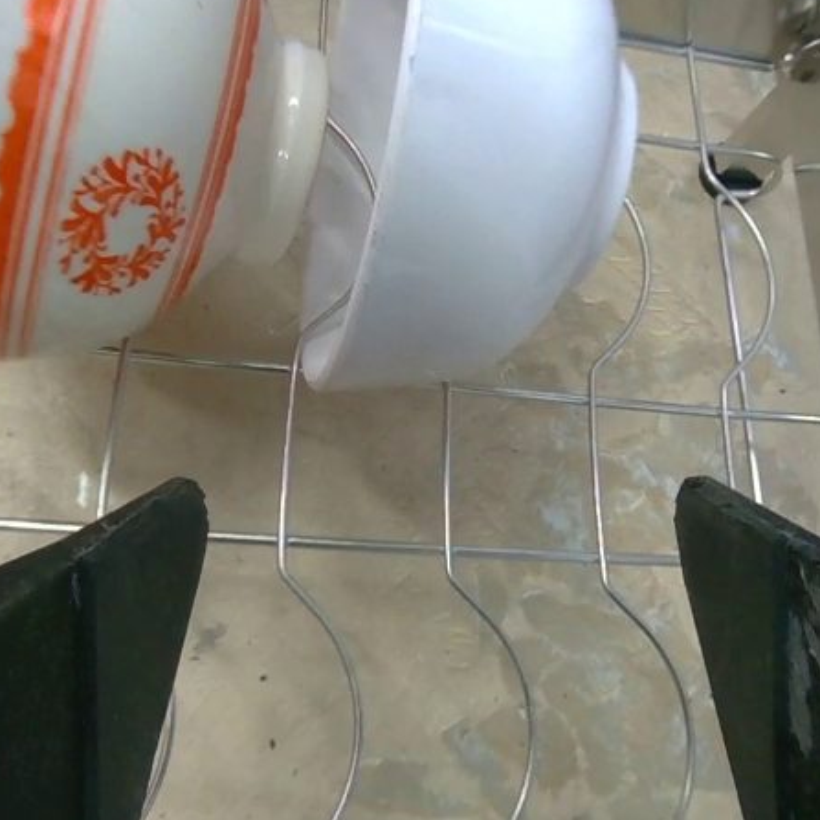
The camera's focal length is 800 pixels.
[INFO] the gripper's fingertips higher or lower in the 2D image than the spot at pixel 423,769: higher
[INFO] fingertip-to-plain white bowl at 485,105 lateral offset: right by 0.7 cm
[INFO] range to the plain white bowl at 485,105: 12.2 cm
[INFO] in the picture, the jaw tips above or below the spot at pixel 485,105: below
